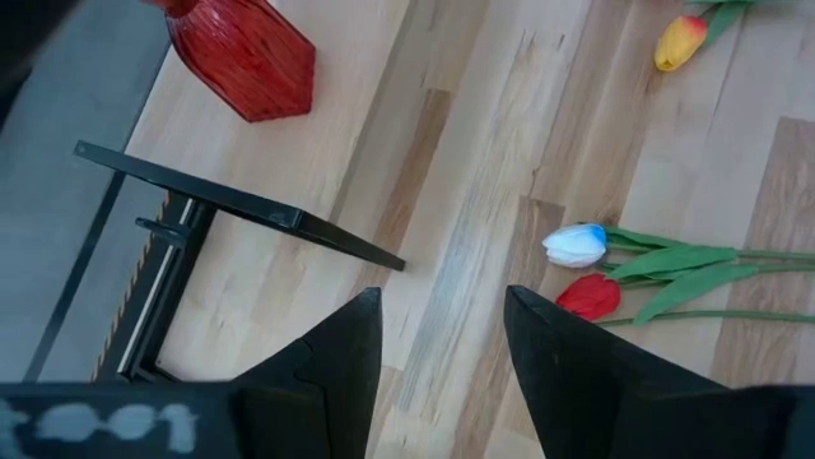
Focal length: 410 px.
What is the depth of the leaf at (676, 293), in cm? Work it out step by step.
True size ≈ 8.0 cm
Edges: (641, 309), (741, 265)
Size in pixels = √((741 − 641)² + (309 − 265)²) = 109 px
Distance = focal length × true size ÷ size in pixels = 410 × 8.0 ÷ 109 = 30.1 cm
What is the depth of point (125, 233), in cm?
167.6
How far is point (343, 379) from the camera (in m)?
0.07
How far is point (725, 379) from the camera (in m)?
0.30
